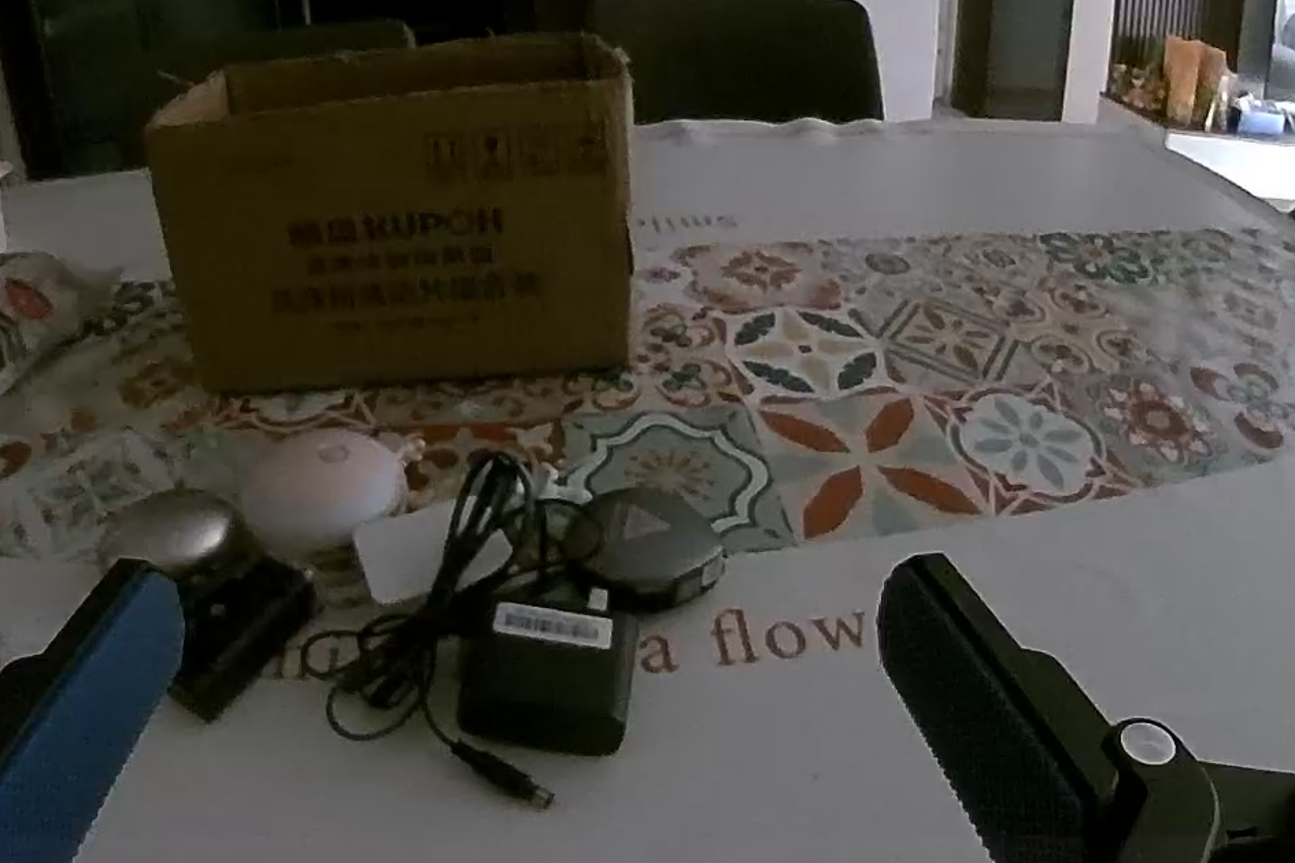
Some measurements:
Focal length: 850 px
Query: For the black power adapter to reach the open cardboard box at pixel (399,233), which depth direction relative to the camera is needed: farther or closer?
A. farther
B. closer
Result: A
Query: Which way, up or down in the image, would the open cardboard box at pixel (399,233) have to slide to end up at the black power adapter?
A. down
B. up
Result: A
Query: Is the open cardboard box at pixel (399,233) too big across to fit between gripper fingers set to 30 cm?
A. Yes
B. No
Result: B
